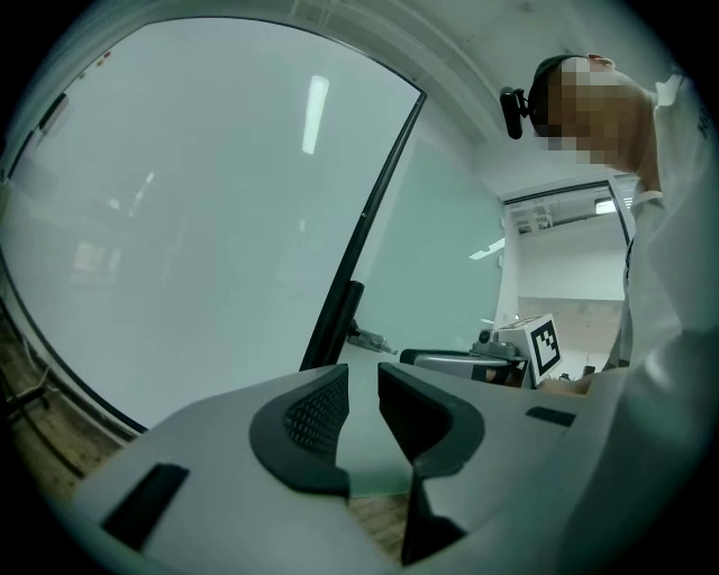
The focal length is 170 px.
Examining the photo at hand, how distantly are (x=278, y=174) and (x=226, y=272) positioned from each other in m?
0.509

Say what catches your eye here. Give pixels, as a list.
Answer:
- whiteboard (203,226)

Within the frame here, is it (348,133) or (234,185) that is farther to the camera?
(348,133)

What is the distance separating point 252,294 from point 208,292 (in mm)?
186

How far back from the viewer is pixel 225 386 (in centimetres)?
56.7

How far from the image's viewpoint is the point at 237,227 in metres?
0.609

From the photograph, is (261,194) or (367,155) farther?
(367,155)

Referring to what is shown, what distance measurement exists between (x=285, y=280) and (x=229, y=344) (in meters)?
0.371

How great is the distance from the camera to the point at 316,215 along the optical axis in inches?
30.27

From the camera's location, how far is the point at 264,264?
665 millimetres

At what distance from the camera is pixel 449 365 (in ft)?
0.522

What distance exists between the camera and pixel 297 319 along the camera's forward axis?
72.8 centimetres

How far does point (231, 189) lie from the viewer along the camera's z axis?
0.588 m

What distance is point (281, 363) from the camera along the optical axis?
69.0 cm

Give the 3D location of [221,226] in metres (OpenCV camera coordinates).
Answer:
(-0.582, -0.242, 0.577)

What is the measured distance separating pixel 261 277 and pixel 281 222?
26.0 cm

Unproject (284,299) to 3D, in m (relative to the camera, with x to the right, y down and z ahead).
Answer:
(-0.331, 0.068, 0.704)
